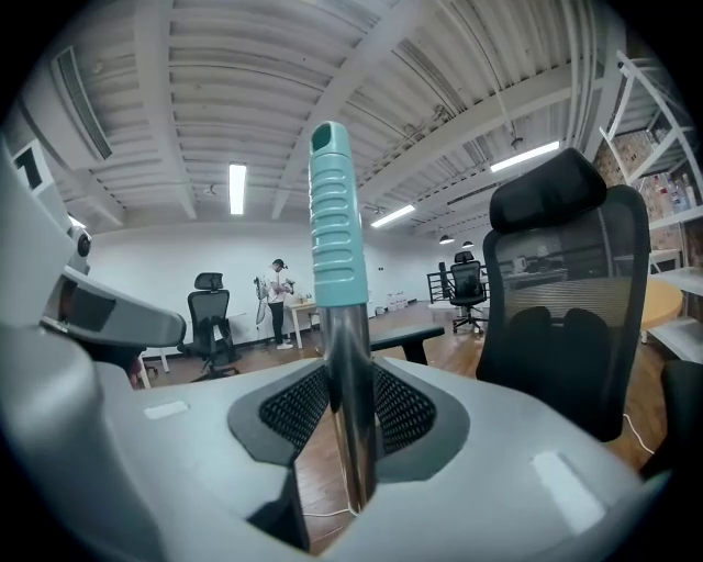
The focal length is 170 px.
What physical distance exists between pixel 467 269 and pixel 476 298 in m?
0.51

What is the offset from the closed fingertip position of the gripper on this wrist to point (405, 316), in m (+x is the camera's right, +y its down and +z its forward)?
(1.351, 0.888, 3.757)

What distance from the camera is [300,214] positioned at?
3727 mm

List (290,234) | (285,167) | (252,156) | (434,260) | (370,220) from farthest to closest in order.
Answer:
(434,260)
(370,220)
(290,234)
(285,167)
(252,156)

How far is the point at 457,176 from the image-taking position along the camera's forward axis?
9.587 feet

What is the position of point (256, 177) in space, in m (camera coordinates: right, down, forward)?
(-1.589, -1.705, 2.311)

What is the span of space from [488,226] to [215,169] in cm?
705.2

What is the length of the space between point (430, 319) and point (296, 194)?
3.79 m

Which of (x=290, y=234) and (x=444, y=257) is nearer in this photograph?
(x=290, y=234)

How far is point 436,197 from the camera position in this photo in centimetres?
373.1

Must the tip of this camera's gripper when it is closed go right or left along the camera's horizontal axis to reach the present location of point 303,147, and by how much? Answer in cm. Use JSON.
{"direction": "left", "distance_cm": 59.7}

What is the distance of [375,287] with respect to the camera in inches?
184.60

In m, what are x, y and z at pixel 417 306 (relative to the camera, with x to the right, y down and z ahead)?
(2.080, 0.888, 4.870)

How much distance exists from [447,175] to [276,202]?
3590 millimetres

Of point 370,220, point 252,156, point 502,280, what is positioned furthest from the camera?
point 370,220

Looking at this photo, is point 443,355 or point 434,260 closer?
point 443,355

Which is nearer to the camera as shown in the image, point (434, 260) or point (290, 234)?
point (290, 234)

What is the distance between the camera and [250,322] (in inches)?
114.77

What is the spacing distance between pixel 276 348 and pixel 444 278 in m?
4.61

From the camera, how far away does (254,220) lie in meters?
3.11

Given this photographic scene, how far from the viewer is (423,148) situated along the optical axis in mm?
1960

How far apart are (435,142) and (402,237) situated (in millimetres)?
3886

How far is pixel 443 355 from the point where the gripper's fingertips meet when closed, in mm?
2059

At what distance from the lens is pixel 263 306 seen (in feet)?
9.28

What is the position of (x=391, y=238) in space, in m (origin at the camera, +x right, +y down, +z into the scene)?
(1.347, -1.306, 5.290)

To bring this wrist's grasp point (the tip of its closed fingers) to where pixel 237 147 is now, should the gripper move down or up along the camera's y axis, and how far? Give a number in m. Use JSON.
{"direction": "up", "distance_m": 1.797}

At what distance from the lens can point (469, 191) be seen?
10.191 ft
